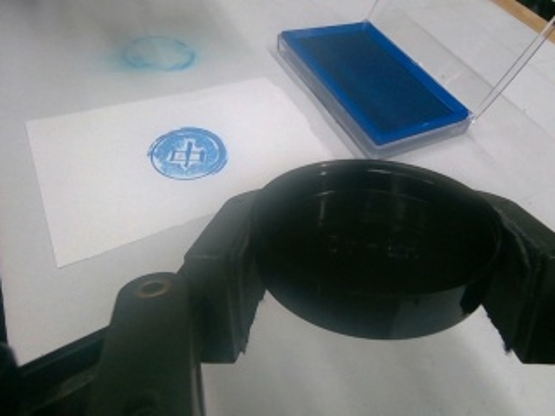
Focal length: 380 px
approx. length of the paper sheet at (143,163): 14.9 cm
the round blue imprint at (186,153) grip opening: 4.2 cm
camera-to-paper sheet at (143,163) distance: 20.7 cm
depth to the round blue imprint at (186,153): 21.7 cm
